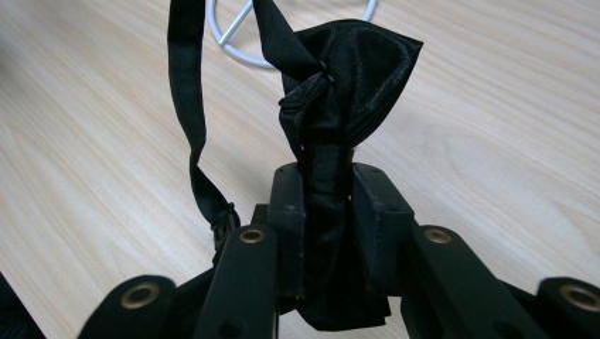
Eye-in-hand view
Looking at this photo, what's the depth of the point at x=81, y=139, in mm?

About 237 mm

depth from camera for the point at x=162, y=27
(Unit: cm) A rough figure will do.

About 26 cm

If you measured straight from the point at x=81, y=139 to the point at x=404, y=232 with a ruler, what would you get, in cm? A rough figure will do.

About 26 cm

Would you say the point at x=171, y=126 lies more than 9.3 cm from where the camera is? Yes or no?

Yes

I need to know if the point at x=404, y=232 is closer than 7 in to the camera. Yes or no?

Yes

